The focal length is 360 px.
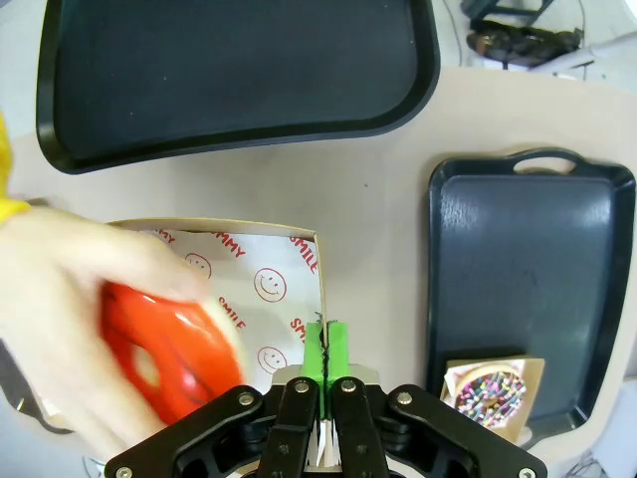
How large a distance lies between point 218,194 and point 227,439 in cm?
32.5

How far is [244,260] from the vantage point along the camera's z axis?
16.3cm

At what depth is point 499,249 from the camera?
373 mm

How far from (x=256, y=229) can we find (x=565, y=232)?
38.3cm

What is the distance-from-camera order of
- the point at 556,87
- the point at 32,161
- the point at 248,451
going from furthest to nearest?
the point at 32,161, the point at 556,87, the point at 248,451

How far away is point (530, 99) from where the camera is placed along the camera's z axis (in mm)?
336

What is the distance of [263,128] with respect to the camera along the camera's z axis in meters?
0.243

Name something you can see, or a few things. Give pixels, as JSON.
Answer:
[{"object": "cardboard box", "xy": [317, 261]}]

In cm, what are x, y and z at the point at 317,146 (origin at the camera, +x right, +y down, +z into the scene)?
(-0.3, -10.5, 36.7)

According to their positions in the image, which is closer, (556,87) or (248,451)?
(248,451)

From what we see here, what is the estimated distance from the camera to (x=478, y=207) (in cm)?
36.5

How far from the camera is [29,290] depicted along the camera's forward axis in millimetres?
116

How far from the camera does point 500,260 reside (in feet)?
1.232

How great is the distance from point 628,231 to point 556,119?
0.173 metres

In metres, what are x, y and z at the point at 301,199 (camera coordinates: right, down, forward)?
(-0.020, -0.051, 0.381)

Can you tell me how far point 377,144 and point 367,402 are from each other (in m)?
0.309

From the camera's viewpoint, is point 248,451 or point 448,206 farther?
point 448,206

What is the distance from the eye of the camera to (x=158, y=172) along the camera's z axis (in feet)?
1.257
